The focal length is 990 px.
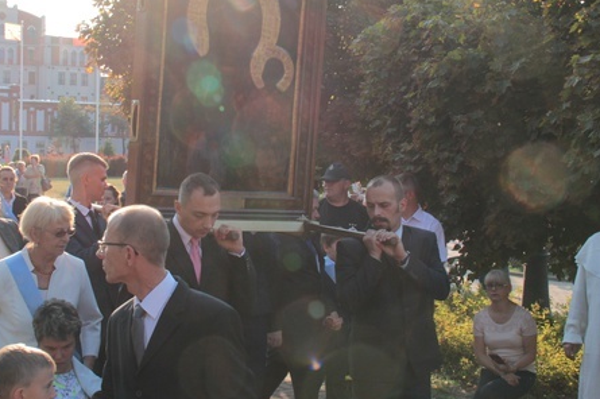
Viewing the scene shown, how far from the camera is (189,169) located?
5.82 meters

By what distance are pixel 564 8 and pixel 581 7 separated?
0.17m

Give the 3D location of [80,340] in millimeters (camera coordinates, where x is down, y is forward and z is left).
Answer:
(803, 5623, 1252)

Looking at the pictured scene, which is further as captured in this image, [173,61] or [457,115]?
[457,115]

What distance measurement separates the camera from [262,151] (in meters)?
5.98

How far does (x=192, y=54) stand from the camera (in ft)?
18.4

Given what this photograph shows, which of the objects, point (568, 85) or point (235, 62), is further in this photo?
point (568, 85)

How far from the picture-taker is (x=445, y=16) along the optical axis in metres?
10.0

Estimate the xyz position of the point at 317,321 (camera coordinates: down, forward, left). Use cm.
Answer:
(103, 841, -15)

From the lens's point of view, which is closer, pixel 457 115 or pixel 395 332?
pixel 395 332

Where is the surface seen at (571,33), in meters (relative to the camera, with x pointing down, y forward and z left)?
(-1.35, 8.17, -2.19)

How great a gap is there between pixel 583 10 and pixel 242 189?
3503 millimetres

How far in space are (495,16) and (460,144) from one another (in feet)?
3.99

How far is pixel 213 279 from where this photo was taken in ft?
20.6

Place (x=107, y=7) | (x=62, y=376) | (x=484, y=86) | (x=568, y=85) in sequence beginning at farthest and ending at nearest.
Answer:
(x=107, y=7)
(x=484, y=86)
(x=568, y=85)
(x=62, y=376)

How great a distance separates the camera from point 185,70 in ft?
18.4

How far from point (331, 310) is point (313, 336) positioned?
294 millimetres

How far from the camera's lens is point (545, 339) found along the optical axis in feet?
36.2

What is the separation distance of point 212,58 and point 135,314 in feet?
7.87

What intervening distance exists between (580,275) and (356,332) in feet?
7.48

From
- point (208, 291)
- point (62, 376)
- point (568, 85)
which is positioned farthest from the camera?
point (568, 85)

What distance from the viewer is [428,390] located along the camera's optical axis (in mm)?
5649

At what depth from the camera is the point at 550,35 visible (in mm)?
8452
